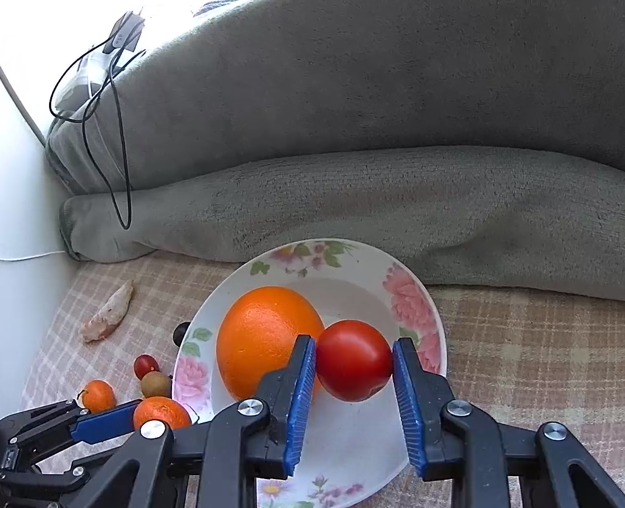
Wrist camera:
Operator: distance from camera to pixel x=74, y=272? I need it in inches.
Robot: 18.3 inches
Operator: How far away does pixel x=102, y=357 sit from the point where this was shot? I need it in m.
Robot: 0.301 metres
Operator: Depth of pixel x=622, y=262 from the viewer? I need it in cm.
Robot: 12.4 centimetres
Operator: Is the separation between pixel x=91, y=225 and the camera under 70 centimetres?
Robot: yes
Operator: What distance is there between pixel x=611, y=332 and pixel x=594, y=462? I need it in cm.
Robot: 15.4 centimetres
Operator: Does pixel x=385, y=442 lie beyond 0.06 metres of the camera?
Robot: yes
